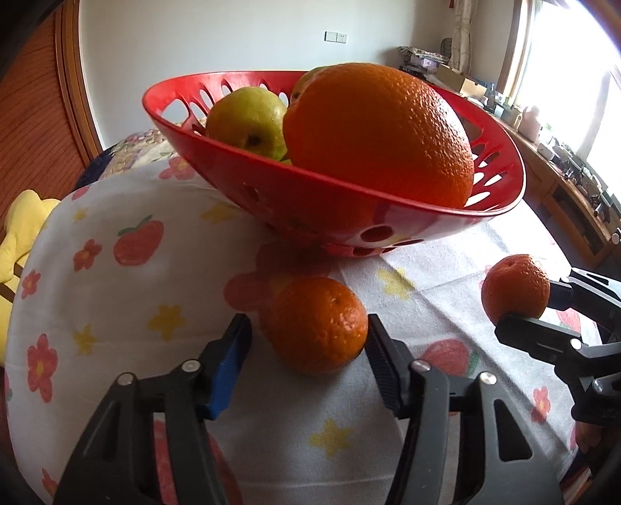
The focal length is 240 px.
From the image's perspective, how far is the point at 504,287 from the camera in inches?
3.50

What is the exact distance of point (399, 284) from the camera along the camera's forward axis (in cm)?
14.9

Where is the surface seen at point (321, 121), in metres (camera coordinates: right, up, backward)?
(0.004, 0.044, -0.068)

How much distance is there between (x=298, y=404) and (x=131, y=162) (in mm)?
947

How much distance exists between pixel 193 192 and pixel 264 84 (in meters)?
0.125

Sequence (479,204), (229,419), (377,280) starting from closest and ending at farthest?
(229,419) → (479,204) → (377,280)

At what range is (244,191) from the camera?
74 millimetres

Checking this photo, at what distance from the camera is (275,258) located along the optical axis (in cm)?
15.4

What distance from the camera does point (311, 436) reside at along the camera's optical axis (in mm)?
92

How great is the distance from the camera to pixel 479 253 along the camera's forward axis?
175 mm

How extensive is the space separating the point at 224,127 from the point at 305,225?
0.283 feet

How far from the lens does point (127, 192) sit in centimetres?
18.6

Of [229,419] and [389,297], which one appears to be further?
[389,297]

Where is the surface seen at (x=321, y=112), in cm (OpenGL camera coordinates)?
(0.4, 4.7, -6.8)

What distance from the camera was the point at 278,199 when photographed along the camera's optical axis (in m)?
0.069

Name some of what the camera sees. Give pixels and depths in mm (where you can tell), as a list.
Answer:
- wooden sideboard [571, 189]
- red slotted basket [241, 171]: 61 mm
- yellow plush toy [19, 233]
- small tangerine [316, 323]: 90 mm

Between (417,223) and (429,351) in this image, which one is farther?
(429,351)
